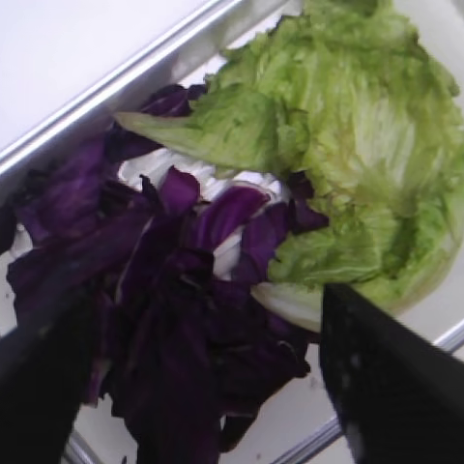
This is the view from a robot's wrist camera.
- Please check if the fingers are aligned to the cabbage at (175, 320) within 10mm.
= Nope.
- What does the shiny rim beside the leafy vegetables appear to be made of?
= The shiny rim appears to be made of metal.
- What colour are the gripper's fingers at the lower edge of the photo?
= Black
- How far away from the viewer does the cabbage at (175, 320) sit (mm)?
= 172
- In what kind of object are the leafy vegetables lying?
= A shallow tray or container
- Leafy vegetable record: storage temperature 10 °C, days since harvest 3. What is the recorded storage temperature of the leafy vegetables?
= The recorded storage temperature is 10 °C.
